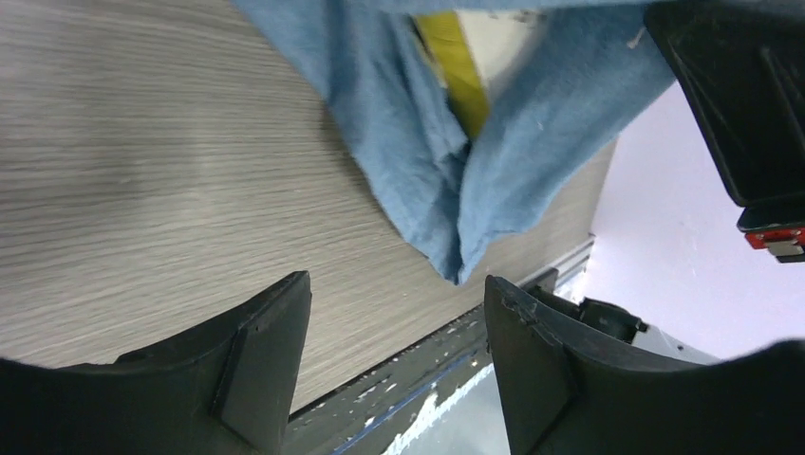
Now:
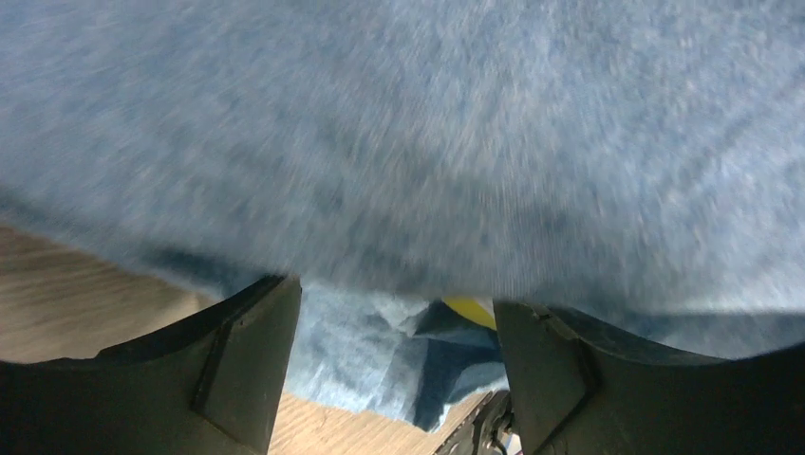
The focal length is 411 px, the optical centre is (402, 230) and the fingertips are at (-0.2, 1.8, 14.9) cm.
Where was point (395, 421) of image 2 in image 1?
[431, 267]
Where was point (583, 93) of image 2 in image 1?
out of view
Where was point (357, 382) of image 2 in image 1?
[408, 204]
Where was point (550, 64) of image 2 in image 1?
out of view
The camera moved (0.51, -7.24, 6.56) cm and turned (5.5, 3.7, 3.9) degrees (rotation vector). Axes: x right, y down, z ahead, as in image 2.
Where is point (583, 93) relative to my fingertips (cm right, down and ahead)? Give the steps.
In image 1: out of view, so can't triangulate
Depth ≈ 13.7 cm
Right of the camera = (x − centre x) × depth ÷ focal length = (583 − 402) × 13.7 ÷ 411 = 6.0 cm
Down from the camera = (y − centre y) × depth ÷ focal length = (93 − 230) × 13.7 ÷ 411 = -4.6 cm
From the fingertips = (right, down, depth) − fingertips = (6.0, -4.6, 13.7) − (-0.2, 1.8, 14.9) = (6.2, -6.4, -1.2) cm
Between the fingers? no
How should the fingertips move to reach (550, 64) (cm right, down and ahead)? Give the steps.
In image 1: out of view, so can't triangulate
Depth ≈ 13.5 cm
Right of the camera = (x − centre x) × depth ÷ focal length = (550 − 402) × 13.5 ÷ 411 = 4.9 cm
Down from the camera = (y − centre y) × depth ÷ focal length = (64 − 230) × 13.5 ÷ 411 = -5.5 cm
From the fingertips = (right, down, depth) − fingertips = (4.9, -5.5, 13.5) − (-0.2, 1.8, 14.9) = (5.1, -7.3, -1.4) cm
Between the fingers? no
